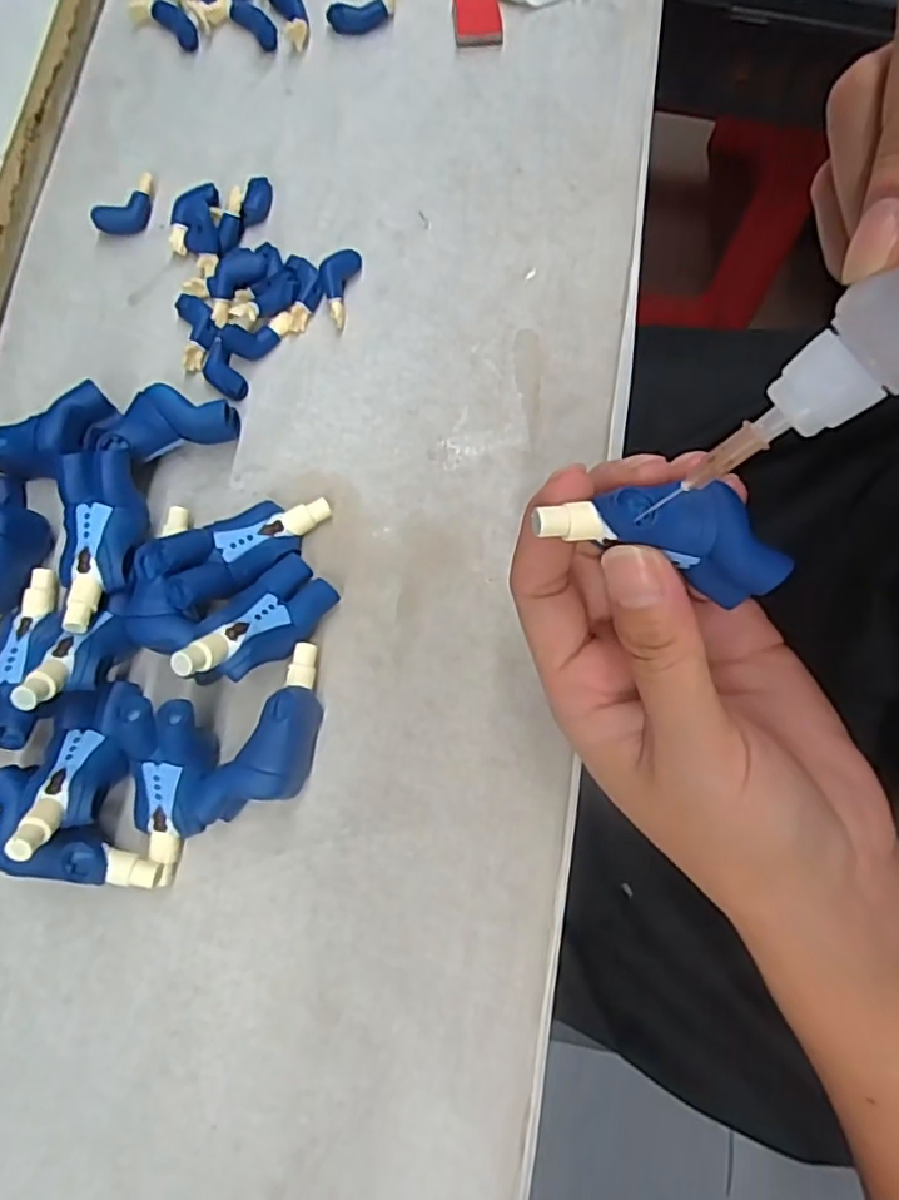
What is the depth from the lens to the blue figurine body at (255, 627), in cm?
21.5
